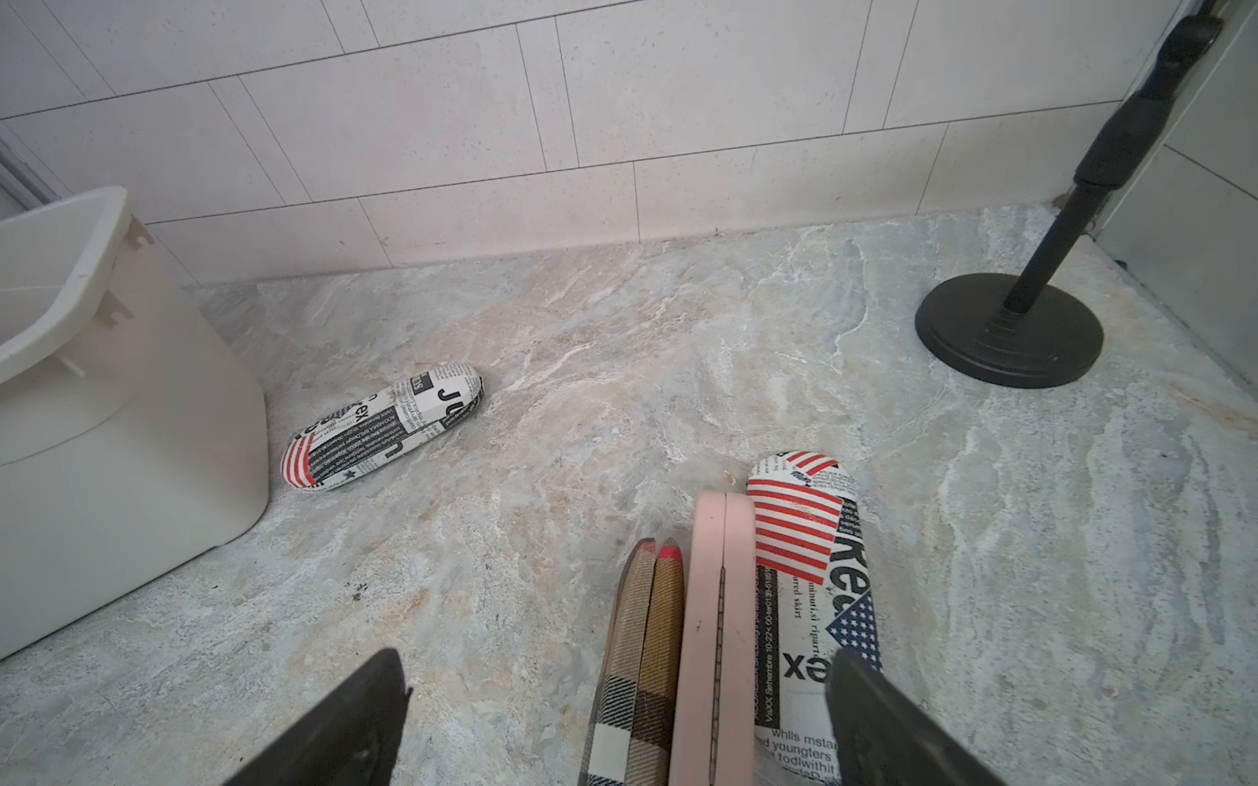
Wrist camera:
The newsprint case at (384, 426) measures 5.4 cm across.
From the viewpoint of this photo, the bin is 23.7 cm away.
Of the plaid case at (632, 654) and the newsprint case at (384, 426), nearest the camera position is the plaid case.
